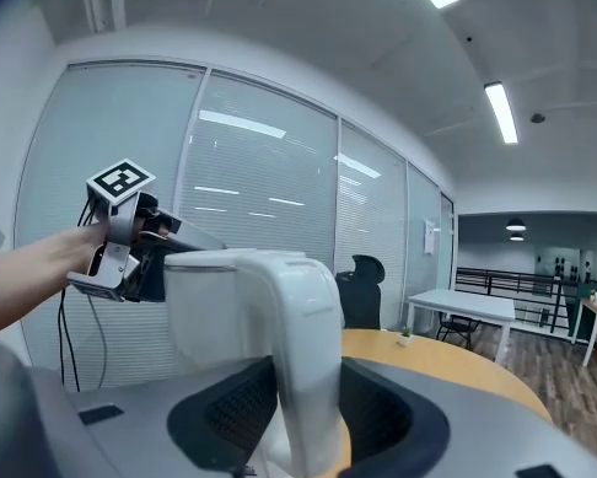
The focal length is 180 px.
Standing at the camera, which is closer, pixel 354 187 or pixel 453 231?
pixel 354 187

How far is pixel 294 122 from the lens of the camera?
4.290ft

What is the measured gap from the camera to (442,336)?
1758 mm

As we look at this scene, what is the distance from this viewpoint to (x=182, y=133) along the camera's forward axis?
3.099 feet

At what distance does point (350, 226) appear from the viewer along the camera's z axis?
150.6 centimetres

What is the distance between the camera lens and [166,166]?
906 mm

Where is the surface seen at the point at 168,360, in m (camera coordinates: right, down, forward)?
(-0.775, 0.674, 0.828)

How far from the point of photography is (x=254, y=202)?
114.6 centimetres

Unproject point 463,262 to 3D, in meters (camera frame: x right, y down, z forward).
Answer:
(3.532, 0.397, 3.096)

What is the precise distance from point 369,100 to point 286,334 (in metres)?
2.439

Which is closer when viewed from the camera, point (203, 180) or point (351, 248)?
point (203, 180)

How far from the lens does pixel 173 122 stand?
91.8 cm

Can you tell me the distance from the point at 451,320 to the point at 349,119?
2512mm

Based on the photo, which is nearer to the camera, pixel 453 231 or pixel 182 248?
pixel 182 248

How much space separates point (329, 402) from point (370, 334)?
34.67 inches

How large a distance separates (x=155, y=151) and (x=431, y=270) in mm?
3172

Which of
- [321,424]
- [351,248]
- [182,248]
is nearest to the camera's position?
[321,424]

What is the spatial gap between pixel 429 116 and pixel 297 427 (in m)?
3.753

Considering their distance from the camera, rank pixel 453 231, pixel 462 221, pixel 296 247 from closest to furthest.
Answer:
pixel 296 247, pixel 453 231, pixel 462 221

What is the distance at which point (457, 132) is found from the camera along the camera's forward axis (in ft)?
7.274

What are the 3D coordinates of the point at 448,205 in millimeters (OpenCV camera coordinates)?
(2699, -687, 2777)

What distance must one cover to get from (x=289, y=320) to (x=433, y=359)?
78.3cm

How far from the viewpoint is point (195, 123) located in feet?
3.230
